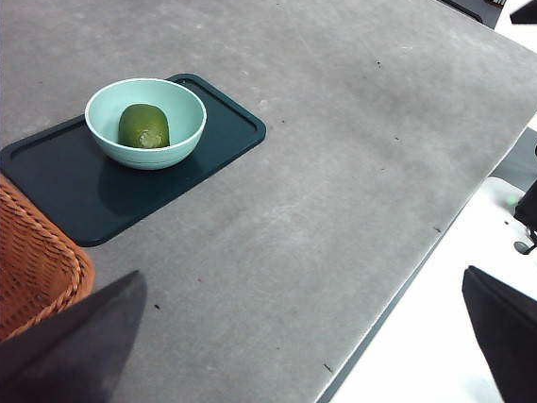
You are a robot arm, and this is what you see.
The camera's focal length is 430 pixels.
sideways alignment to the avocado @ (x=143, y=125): 17.8 centimeters to the left
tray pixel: (x=74, y=187)
